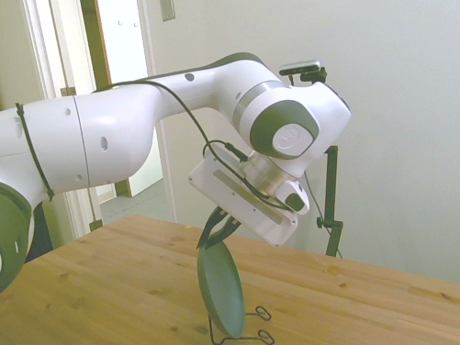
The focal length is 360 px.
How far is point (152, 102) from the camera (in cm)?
44.8
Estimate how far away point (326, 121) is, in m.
0.503
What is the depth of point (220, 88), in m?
0.526
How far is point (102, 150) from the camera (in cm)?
37.3
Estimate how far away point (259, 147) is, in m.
0.478
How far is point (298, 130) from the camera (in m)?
0.468
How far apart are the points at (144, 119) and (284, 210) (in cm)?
29.4
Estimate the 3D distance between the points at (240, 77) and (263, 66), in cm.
4.4
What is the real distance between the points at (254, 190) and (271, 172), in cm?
4.5
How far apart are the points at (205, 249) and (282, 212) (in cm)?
15.7
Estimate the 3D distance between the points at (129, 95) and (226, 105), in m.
0.163
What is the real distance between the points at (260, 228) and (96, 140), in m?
0.346
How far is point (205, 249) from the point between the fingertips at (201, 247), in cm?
1.5
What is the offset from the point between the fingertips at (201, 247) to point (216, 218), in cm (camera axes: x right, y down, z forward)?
2.4, -5.7, -3.7
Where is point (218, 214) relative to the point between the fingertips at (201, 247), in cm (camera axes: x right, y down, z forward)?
2.8, -6.6, -4.2
